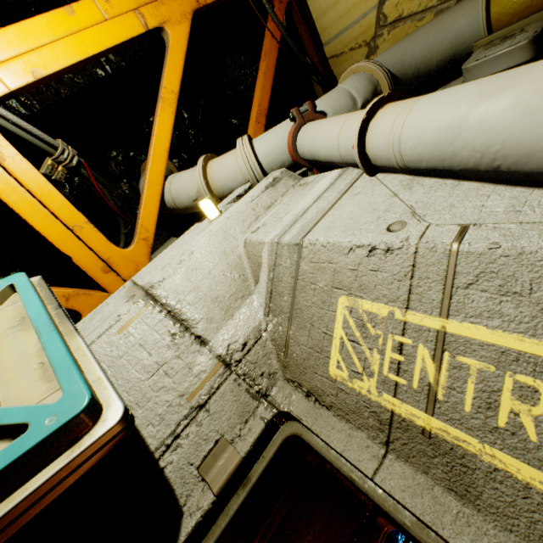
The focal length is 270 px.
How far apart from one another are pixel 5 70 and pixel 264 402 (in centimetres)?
350

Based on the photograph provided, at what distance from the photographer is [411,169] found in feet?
4.43

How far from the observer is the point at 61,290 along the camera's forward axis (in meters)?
2.79

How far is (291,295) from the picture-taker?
1552 mm

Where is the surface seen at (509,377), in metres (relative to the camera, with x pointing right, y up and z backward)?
(0.68, -0.30, -0.78)

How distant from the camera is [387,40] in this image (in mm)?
3885

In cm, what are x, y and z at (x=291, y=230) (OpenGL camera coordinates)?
(12, 26, -169)

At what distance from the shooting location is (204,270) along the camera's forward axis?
1953 millimetres

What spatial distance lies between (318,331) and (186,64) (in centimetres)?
514

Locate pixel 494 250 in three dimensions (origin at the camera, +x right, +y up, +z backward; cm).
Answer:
(68, 6, -83)

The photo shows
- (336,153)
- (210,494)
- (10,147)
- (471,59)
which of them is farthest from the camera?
(10,147)

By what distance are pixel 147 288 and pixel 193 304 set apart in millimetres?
370

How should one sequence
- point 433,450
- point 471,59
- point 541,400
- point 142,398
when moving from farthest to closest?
point 471,59, point 142,398, point 433,450, point 541,400

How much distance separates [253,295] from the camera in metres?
1.83

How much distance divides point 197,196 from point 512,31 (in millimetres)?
3022

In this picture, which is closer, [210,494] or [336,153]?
[210,494]

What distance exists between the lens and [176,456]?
139cm

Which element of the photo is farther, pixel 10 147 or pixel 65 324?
pixel 10 147

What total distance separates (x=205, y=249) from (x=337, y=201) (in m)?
1.01

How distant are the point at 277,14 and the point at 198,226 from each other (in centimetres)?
365

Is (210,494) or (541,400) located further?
(210,494)

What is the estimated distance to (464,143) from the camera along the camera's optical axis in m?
0.99

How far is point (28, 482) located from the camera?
96cm
